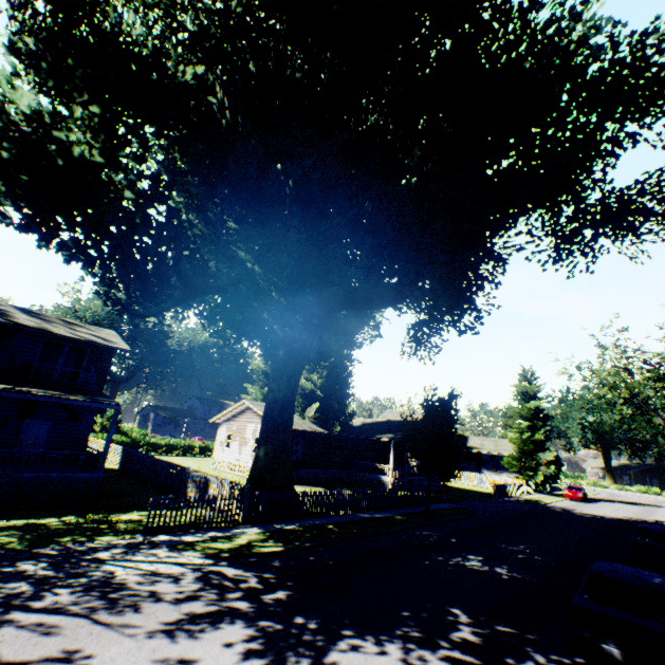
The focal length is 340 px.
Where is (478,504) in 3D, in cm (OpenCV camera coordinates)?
(1167, 1377, 2699)

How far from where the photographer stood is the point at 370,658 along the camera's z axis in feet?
21.1

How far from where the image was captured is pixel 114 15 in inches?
520

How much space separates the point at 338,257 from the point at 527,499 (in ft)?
110

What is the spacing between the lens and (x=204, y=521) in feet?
44.0

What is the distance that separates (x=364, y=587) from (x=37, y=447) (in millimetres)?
19781

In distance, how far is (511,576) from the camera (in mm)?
11627

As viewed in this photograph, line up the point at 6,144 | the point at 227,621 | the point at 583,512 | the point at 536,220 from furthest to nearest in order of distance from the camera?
1. the point at 583,512
2. the point at 536,220
3. the point at 6,144
4. the point at 227,621

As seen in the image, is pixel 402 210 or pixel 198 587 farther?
pixel 402 210

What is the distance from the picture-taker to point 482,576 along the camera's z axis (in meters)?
11.4

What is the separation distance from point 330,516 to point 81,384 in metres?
16.8

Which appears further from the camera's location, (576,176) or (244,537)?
(576,176)

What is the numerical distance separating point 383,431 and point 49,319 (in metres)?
28.8

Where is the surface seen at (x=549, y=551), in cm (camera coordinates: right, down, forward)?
(993, 1002, 1544)

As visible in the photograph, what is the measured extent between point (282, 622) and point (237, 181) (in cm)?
1371

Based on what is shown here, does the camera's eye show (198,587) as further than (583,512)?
No

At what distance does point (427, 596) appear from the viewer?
9.36 meters

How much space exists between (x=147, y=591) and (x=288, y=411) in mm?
10514

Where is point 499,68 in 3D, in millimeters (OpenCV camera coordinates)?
(8247, -13059, 16677)

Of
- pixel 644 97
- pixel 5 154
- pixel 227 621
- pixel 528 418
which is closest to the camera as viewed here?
pixel 227 621

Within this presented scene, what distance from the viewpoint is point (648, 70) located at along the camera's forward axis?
13225 millimetres

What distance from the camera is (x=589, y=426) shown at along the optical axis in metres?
73.7

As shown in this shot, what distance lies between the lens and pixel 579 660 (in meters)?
7.10
